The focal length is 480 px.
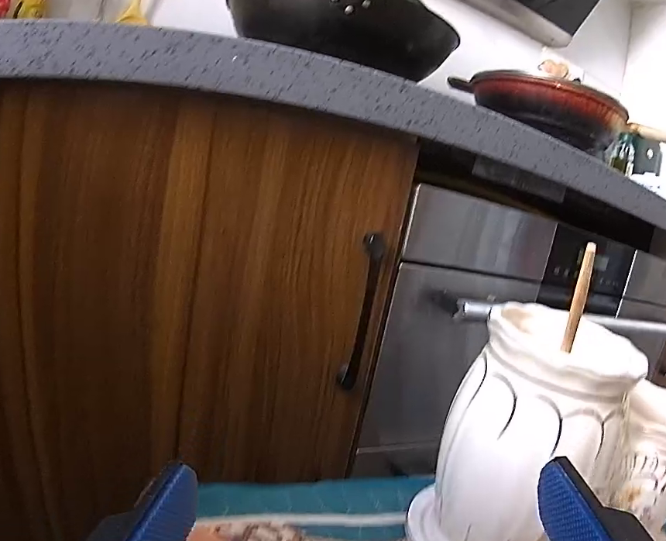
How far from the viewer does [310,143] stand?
1.271 feet

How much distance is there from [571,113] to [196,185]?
670 millimetres

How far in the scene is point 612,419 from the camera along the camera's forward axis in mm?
180

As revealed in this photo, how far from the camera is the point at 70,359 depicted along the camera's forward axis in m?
0.35

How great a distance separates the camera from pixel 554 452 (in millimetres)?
179

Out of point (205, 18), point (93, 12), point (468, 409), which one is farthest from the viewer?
point (205, 18)

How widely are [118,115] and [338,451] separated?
1.272ft

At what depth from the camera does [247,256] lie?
39.4 cm

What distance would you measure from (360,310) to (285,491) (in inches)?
8.08

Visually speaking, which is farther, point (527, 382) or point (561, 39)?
point (561, 39)

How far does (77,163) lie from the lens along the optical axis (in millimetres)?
321

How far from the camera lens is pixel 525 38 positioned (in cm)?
108.2

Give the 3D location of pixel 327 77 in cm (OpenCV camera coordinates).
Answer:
(-0.6, -15.1, 35.0)

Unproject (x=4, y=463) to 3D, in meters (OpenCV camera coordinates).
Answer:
(-0.315, 0.166, 0.344)

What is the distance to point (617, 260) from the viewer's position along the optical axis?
0.58m

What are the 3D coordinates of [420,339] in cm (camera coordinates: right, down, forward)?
(9.0, 7.1, 48.4)

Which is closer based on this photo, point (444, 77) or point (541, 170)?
point (541, 170)

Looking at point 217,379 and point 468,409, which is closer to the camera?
point 468,409

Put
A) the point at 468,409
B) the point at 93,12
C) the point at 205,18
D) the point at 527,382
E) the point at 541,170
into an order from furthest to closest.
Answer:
the point at 205,18
the point at 93,12
the point at 541,170
the point at 468,409
the point at 527,382

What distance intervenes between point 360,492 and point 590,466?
0.16 metres

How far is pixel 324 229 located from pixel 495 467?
26.6 cm

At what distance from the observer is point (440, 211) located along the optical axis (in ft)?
1.49

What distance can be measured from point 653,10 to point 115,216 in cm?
162.5
